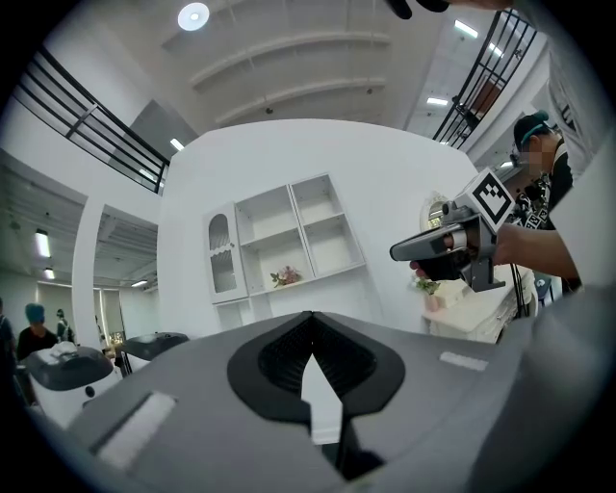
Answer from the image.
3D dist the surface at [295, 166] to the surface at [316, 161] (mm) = 185
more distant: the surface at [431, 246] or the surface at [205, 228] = surface at [205, 228]
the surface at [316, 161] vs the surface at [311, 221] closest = surface at [311, 221]
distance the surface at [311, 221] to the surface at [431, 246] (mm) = 704
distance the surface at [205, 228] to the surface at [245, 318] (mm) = 738
